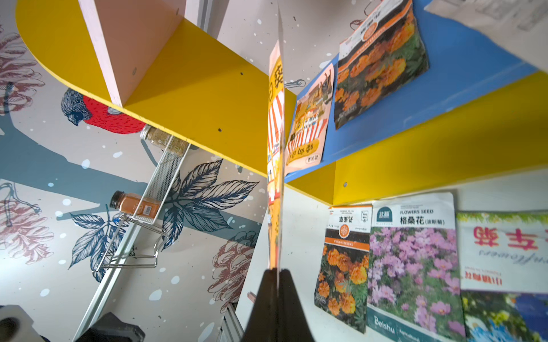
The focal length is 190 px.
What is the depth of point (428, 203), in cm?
25.1
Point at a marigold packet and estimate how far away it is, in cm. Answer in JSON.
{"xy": [341, 284], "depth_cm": 32.5}
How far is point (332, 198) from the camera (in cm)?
40.5
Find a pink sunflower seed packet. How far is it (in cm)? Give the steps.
Pixel: (413, 274)
Edges: (368, 272), (458, 266)
Size in the image = sqrt((458 - 368)^2 + (272 - 266)^2) = 90 px
Real size ≈ 11.0 cm
Depth = focal length * real size / size in the image = 190 * 11.0 / 90 = 23.2 cm
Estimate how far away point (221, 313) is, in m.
0.663
